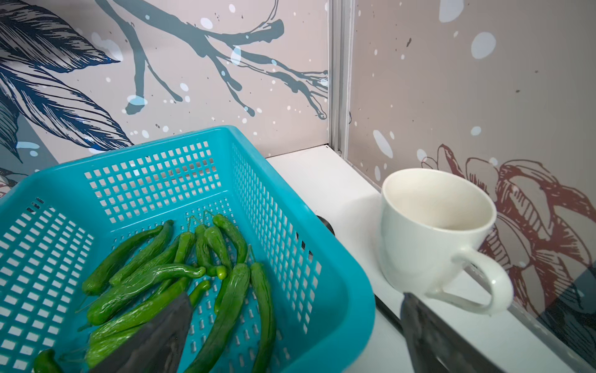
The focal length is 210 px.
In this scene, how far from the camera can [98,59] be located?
1.152 feet

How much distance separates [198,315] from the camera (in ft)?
0.68

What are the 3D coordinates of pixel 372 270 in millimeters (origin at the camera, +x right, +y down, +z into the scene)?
(87, 90, 236)

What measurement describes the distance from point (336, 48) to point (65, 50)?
0.47 meters

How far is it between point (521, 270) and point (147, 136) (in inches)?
24.22

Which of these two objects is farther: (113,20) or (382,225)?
(113,20)

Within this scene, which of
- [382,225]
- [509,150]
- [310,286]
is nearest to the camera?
[310,286]

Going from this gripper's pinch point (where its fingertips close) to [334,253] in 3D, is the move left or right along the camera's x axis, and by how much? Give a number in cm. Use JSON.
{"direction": "right", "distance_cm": 2.5}

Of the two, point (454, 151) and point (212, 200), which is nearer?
point (454, 151)

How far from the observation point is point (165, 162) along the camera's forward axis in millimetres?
335

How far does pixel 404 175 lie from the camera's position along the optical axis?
20.4cm

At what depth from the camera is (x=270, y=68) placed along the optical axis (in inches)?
17.36

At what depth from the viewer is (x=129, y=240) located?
0.943 feet

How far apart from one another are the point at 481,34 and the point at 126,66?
51.7 cm

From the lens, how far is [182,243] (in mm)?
266

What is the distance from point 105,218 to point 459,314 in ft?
1.52

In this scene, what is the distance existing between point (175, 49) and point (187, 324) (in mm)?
439

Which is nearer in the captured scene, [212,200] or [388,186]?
[388,186]

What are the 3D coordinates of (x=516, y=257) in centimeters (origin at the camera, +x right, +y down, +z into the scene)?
(24.9, 7.6, 23.5)

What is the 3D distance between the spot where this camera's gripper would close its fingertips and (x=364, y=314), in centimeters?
3.9

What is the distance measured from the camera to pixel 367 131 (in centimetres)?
44.1

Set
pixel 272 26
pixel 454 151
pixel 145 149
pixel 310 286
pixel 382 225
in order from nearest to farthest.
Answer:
pixel 310 286, pixel 382 225, pixel 454 151, pixel 145 149, pixel 272 26

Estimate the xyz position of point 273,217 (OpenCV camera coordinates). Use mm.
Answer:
(-22, 30, 212)

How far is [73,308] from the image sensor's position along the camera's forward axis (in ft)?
0.72

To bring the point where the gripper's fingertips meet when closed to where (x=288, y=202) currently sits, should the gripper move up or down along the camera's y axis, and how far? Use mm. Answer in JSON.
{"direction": "up", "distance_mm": 37}

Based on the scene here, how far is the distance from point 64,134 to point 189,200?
0.860ft

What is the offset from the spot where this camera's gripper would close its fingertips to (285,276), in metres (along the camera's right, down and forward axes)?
(-0.011, 0.033, 0.109)
